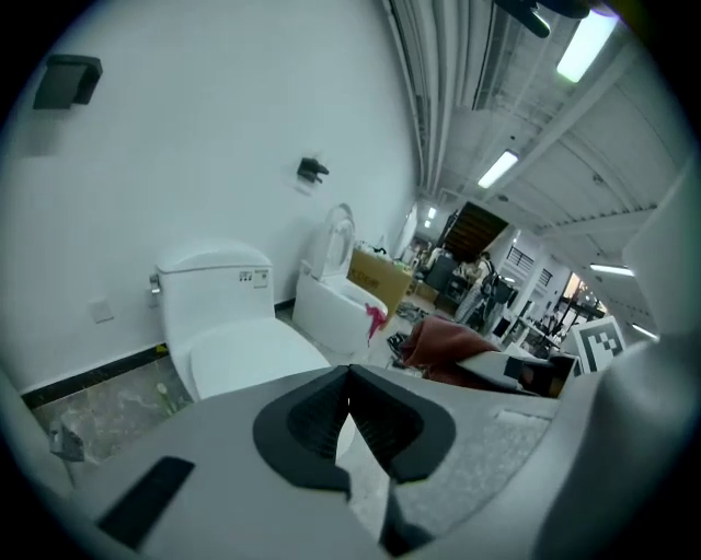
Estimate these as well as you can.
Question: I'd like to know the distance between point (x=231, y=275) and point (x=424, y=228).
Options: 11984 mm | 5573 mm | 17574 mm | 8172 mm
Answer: 5573 mm

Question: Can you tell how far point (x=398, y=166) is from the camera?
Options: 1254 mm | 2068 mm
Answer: 2068 mm

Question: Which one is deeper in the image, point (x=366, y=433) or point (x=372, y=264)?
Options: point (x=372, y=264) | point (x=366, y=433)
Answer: point (x=372, y=264)

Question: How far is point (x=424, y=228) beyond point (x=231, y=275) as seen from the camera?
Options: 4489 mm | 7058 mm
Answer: 4489 mm

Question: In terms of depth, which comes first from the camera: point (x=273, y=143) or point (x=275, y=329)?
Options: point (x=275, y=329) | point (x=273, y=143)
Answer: point (x=275, y=329)

